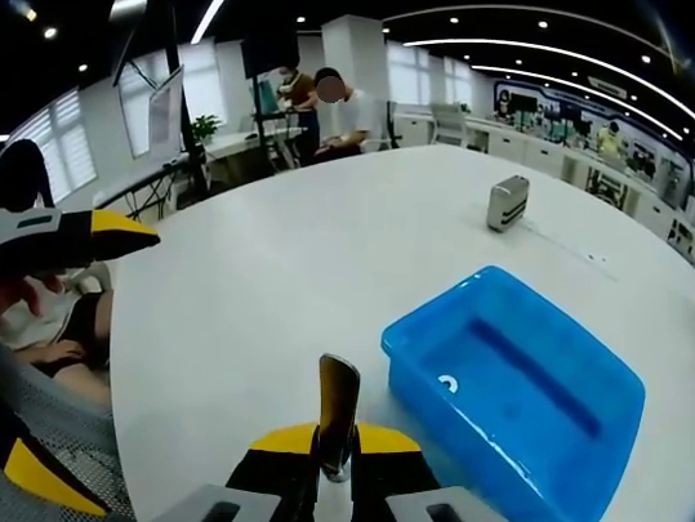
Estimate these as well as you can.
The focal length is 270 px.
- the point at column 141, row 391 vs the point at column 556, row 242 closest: The point at column 141, row 391.
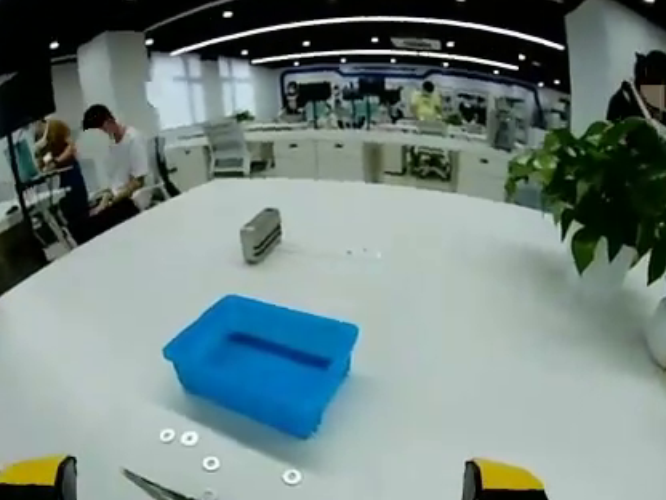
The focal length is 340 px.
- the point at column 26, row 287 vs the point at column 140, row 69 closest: The point at column 26, row 287.
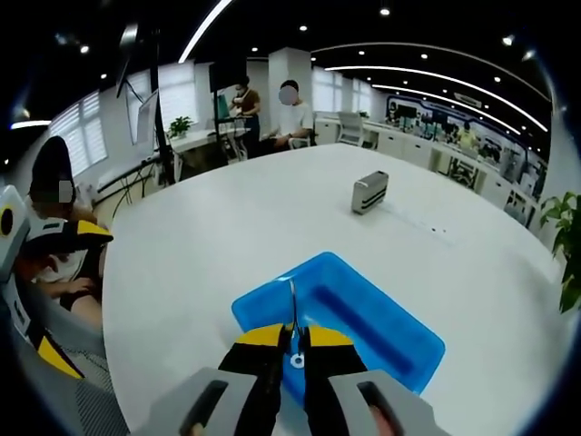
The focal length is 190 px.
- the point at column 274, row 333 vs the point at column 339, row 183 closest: The point at column 274, row 333.
